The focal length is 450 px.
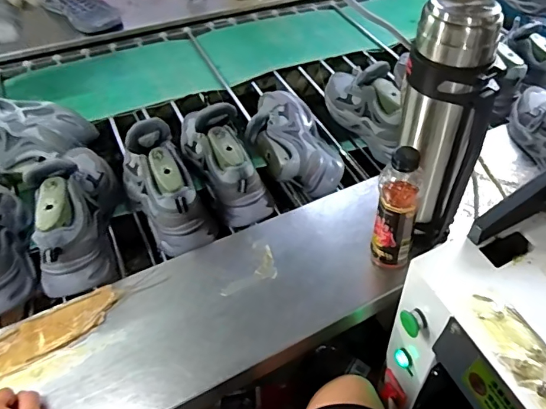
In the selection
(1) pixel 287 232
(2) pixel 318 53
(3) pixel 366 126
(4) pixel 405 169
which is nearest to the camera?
(4) pixel 405 169

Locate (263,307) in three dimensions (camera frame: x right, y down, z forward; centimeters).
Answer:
(-0.9, 16.0, 70.9)

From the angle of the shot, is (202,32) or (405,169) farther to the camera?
(202,32)

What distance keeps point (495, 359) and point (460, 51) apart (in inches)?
14.84

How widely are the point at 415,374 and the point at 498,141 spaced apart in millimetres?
550

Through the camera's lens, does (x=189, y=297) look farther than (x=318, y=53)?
No

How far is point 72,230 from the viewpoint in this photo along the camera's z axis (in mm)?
745

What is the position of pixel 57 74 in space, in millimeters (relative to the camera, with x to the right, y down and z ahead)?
(-521, -326, 1233)

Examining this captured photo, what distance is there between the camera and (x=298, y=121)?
94.4 cm

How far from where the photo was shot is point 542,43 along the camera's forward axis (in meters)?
1.019

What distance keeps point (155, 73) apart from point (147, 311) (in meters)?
0.674

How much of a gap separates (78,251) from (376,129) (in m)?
0.591

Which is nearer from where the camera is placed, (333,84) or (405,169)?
(405,169)

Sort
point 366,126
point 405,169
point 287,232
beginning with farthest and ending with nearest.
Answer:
point 366,126
point 287,232
point 405,169

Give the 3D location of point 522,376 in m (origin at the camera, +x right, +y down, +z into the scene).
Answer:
(0.277, 0.192, 0.456)

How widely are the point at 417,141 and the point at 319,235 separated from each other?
0.254 meters

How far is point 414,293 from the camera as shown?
1.979ft

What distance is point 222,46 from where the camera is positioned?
1305 millimetres

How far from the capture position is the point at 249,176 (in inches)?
31.55

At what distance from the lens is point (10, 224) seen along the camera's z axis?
837 millimetres

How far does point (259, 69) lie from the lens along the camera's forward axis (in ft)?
4.129

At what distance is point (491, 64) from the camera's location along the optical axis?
531mm

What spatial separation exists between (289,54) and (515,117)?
66.6 centimetres
